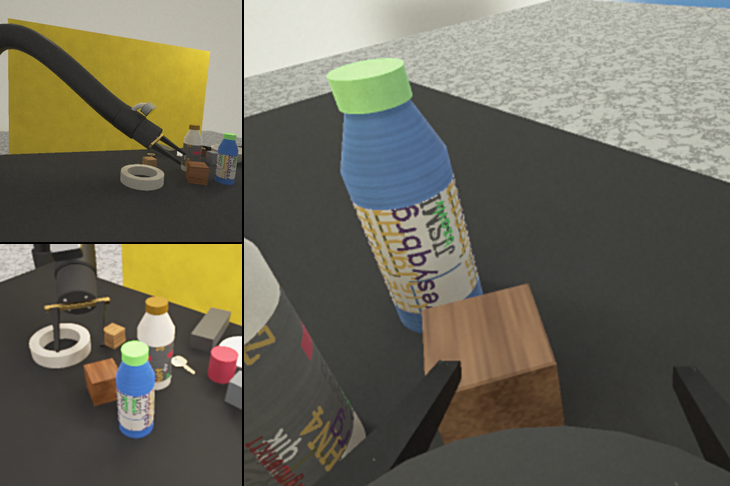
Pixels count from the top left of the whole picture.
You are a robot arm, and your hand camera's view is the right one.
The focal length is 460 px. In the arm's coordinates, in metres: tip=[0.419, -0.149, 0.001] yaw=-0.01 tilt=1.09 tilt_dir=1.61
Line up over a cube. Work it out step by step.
Cube: pixel (495, 364)
Going straight down, the gripper lands at: (579, 478)
Gap right in the image ≈ -0.027 m
Gap up in the image ≈ 0.018 m
Image right, in the arm's axes = (cos(yaw), sin(yaw)) = (cos(-0.01), sin(-0.01)) = (1.000, -0.010)
Image up, in the arm's axes = (-sin(yaw), cos(yaw)) = (0.010, 1.000)
Move = gap right × image right + gap up × image up = -0.027 × (1.000, -0.010) + 0.018 × (0.010, 1.000) = (-0.027, 0.018) m
Target = tip + move = (0.419, -0.149) + (-0.027, 0.018) = (0.392, -0.131) m
Length of the move = √((-0.027)² + 0.018²) = 0.032 m
Already lined up (within 0.02 m)? 0.032 ≥ 0.02, so no
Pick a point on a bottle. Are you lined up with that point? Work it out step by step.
Bottle: pixel (402, 190)
Going straight down, the gripper lands at: (579, 478)
Gap right in the image ≈ -0.069 m
Gap up in the image ≈ 0.078 m
Image right, in the arm's axes = (cos(yaw), sin(yaw)) = (cos(-0.01), sin(-0.01)) = (1.000, -0.010)
Image up, in the arm's axes = (-sin(yaw), cos(yaw)) = (0.010, 1.000)
Move = gap right × image right + gap up × image up = -0.069 × (1.000, -0.010) + 0.078 × (0.010, 1.000) = (-0.068, 0.079) m
Target = tip + move = (0.419, -0.149) + (-0.068, 0.079) = (0.351, -0.070) m
Length of the move = √((-0.068)² + 0.079²) = 0.104 m
Lined up (within 0.02 m)? 0.104 ≥ 0.02, so no
